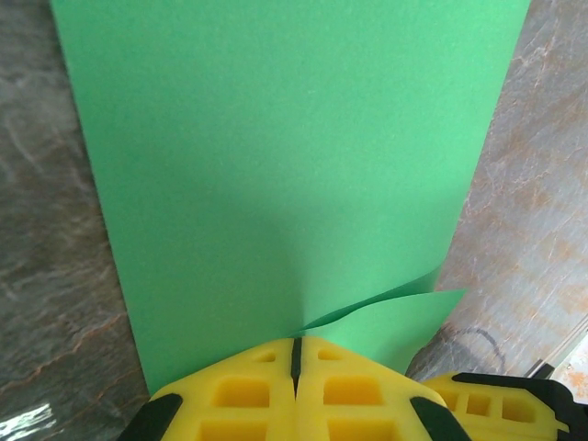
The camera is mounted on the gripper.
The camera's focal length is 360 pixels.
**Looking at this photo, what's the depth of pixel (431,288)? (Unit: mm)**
132 millimeters

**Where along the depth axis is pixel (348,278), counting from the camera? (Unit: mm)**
96 millimeters

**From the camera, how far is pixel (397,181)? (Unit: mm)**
91 millimeters

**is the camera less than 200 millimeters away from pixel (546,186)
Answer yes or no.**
Yes

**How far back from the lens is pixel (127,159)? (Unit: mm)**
50 millimeters

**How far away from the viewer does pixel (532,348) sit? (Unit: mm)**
335 millimeters

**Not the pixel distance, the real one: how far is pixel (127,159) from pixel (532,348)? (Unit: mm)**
400 millimeters

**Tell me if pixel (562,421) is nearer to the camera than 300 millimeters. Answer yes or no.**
Yes

